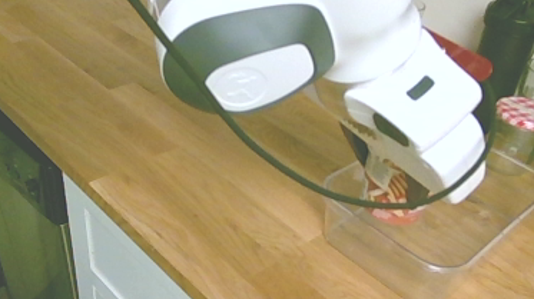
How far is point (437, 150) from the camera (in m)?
0.402
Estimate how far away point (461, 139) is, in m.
0.404
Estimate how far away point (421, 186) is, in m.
0.522
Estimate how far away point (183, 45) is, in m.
0.336
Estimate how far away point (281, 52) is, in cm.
33.5
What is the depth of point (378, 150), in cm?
58.7
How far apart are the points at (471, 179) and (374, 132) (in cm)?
8.9
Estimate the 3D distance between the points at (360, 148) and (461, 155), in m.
0.161
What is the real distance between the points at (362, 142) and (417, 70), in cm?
16.7
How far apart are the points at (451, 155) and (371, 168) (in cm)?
19.5
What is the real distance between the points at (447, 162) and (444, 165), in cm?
0.3
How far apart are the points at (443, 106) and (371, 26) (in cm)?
8.0
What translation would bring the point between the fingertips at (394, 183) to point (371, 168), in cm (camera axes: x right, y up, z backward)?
-2.1, 1.7, -1.2
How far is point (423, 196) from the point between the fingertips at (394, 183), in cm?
4.3
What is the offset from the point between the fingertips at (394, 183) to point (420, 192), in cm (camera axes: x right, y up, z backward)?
1.0, -0.8, 5.5
